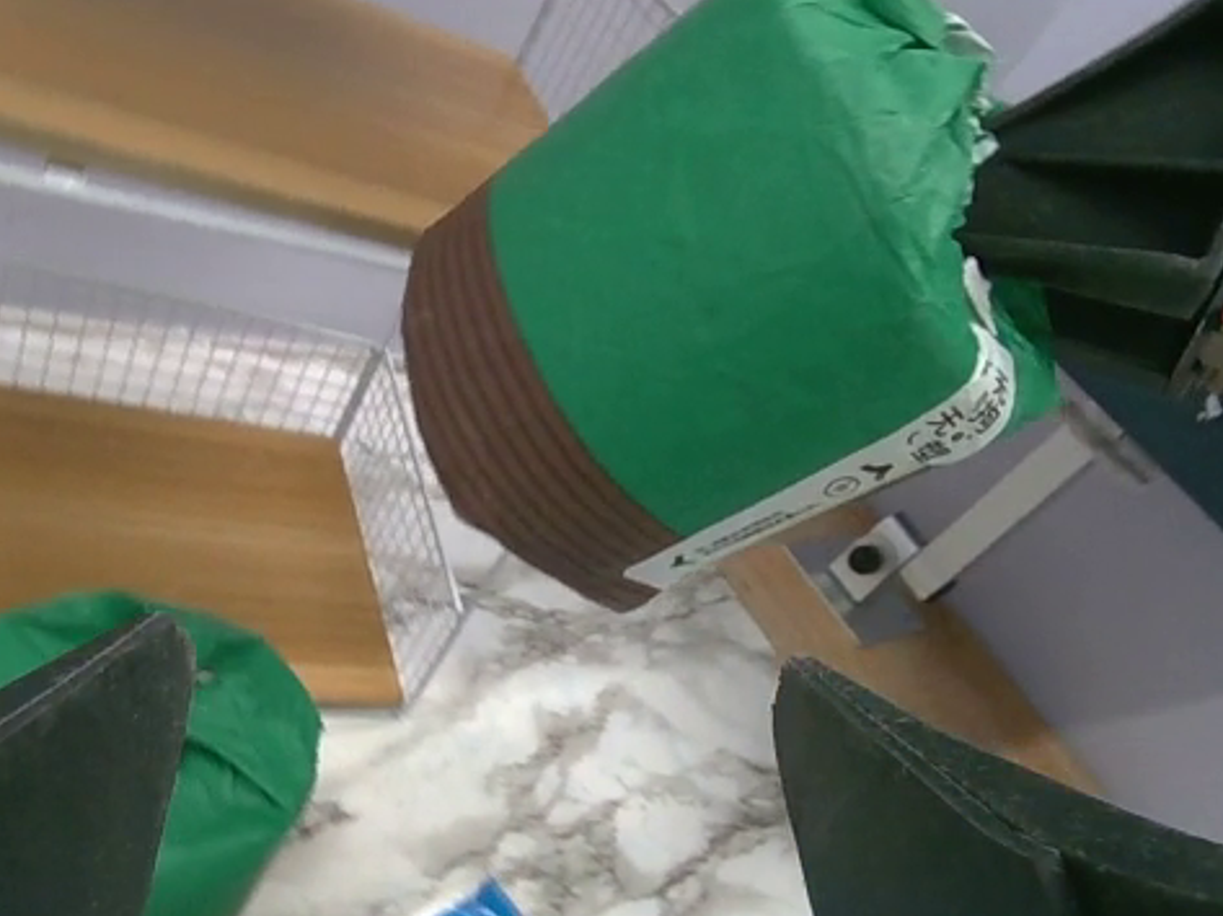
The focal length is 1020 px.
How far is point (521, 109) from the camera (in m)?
0.43
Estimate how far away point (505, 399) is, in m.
0.22
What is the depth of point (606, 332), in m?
0.21
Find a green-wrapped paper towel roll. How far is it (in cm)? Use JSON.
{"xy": [704, 319], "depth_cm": 19.8}
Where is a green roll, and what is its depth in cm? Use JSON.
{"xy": [244, 785], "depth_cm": 31.2}
